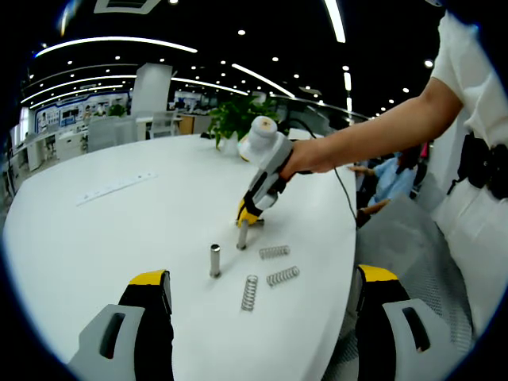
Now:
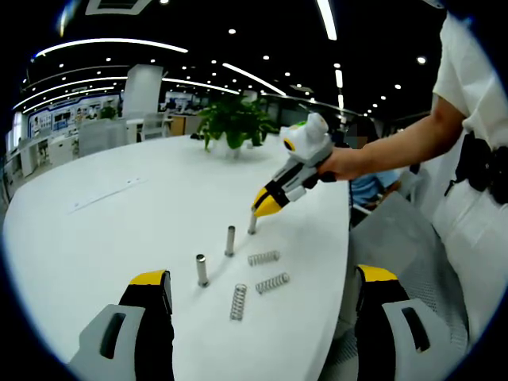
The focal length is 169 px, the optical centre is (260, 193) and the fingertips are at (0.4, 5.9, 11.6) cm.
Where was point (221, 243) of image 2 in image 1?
[232, 236]
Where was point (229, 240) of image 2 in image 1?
[242, 233]
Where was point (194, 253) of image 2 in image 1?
[207, 244]
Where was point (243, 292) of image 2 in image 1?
[254, 283]
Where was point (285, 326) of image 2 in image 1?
[294, 318]
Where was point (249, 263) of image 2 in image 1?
[260, 256]
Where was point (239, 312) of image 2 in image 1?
[250, 303]
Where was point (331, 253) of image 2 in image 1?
[339, 250]
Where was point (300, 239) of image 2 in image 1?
[309, 235]
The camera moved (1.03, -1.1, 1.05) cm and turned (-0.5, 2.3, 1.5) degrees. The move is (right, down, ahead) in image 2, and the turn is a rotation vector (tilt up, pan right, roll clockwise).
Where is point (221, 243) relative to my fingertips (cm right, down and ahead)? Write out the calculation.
Same point in image 1: (232, 236)
Lens distortion: small
With the camera's turn undone = (232, 236) rotated by (0.5, -2.3, -1.5) degrees = (226, 236)
Parallax in y = 236 − 243 = -7 px, too small to triangulate
Depth by eye ≈ 29.5 cm
Right of the camera ≈ -7.2 cm
Down from the camera ≈ 9.2 cm
From the fingertips = (right, down, depth) − fingertips = (-7.2, 9.2, 29.5) − (0.4, 5.9, 11.6) = (-7.6, 3.3, 17.9) cm
Would closing now pinch that exact spot? no
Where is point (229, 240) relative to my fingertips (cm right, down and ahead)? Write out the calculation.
Same point in image 1: (242, 233)
Lens distortion: small
With the camera's turn undone = (242, 233) rotated by (0.5, -2.3, -1.5) degrees = (236, 232)
Parallax in y = 232 − 240 = -8 px, too small to triangulate
Depth by eye ≈ 25.4 cm
Right of the camera ≈ -4.8 cm
Down from the camera ≈ 7.3 cm
From the fingertips = (right, down, depth) − fingertips = (-4.8, 7.3, 25.4) − (0.4, 5.9, 11.6) = (-5.2, 1.4, 13.8) cm
Would closing now pinch that exact spot? no
